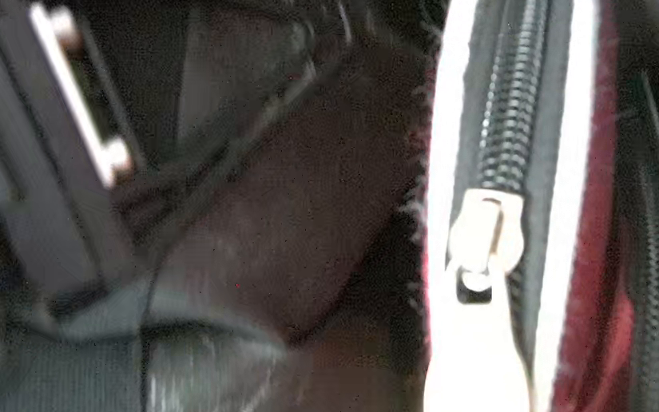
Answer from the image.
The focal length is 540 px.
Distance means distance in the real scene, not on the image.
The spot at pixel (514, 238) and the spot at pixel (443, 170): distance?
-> 1.7 centimeters.
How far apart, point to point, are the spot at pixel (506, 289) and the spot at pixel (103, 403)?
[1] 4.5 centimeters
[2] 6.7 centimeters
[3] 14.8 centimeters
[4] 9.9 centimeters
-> [4] 9.9 centimeters
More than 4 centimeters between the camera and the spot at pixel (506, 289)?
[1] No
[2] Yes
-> [2] Yes
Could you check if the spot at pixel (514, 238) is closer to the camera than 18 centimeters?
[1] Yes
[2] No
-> [1] Yes
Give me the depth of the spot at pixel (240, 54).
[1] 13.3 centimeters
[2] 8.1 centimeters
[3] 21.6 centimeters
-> [1] 13.3 centimeters
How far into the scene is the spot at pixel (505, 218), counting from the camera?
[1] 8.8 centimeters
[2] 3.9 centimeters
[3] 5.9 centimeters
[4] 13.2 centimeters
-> [1] 8.8 centimeters
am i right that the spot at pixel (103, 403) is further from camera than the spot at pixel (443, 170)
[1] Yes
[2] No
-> [1] Yes
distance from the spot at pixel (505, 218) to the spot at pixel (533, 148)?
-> 1.3 centimeters.
